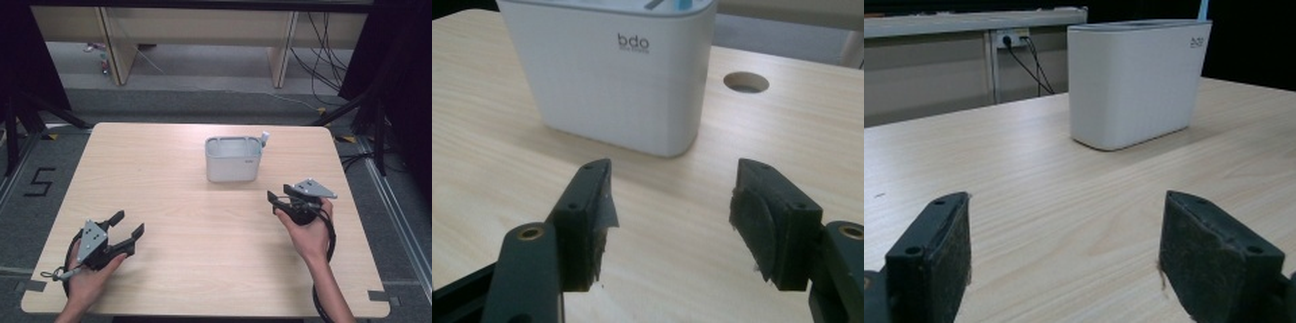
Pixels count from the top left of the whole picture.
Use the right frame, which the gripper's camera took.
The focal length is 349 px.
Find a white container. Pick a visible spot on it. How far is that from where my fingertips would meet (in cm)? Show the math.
Where the fingertips would meet: pixel (1068, 213), depth ≈ 11.4 cm
White container: pixel (1138, 82), depth ≈ 31.7 cm
Ahead = object depth − fingertip depth = 31.7 − 11.4 = 20.3 cm
Right of the fingertips ≈ 8.2 cm
Down from the fingertips ≈ -10.6 cm
Total distance = √(ahead² + right² + down²) = √(20.3² + 8.2² + (-10.6)²) = 24.3 cm
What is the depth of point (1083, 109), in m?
0.34
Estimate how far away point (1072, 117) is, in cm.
35.6
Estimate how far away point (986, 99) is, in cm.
169.9
